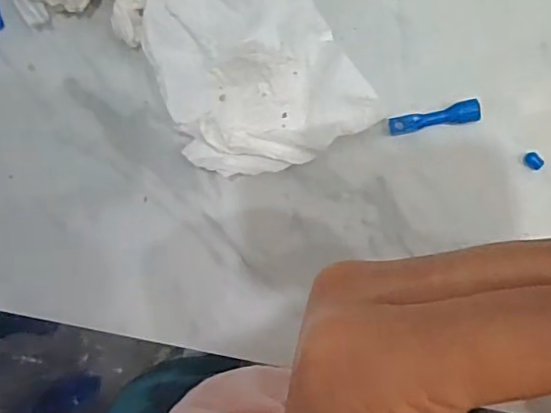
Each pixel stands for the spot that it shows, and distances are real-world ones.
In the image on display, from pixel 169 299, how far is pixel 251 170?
6.8cm

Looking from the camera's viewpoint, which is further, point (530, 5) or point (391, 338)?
point (530, 5)

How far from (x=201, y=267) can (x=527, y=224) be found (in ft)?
0.464

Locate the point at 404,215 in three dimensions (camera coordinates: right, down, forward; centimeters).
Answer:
(5.6, 0.4, 25.2)

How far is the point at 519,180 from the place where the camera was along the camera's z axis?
24.8 centimetres

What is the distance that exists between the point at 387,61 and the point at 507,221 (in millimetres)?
86

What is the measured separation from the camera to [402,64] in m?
0.257

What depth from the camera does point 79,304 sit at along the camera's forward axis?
0.847 ft

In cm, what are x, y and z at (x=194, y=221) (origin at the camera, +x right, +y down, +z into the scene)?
(-3.7, 0.7, 26.0)

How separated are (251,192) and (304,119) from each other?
4.0 centimetres

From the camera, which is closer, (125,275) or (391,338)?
(391,338)

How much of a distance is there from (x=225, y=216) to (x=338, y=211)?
0.050 meters

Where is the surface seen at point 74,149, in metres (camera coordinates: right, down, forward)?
(-0.094, -0.026, 0.268)

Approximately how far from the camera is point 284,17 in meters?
0.251

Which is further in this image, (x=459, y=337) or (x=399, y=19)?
(x=399, y=19)

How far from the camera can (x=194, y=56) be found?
10.12 inches

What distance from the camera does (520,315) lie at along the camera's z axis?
0.096 metres

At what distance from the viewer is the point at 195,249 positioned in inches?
10.21

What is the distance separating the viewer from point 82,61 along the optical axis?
0.886ft

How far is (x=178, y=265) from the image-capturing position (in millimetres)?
260
